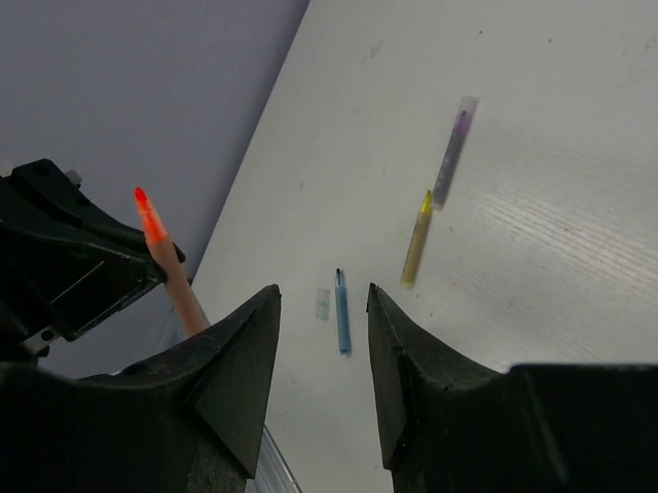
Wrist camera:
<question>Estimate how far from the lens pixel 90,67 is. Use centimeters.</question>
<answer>61.9 cm.</answer>
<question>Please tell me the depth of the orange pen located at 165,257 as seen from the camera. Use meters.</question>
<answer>0.197 m.</answer>
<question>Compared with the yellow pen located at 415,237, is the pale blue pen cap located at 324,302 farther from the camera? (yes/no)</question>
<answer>Yes.</answer>
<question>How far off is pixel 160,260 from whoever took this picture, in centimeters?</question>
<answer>19.8 cm.</answer>
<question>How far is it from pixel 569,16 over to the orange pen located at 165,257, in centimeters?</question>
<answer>39.5 cm.</answer>
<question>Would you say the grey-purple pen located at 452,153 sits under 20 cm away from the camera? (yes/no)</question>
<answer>No.</answer>
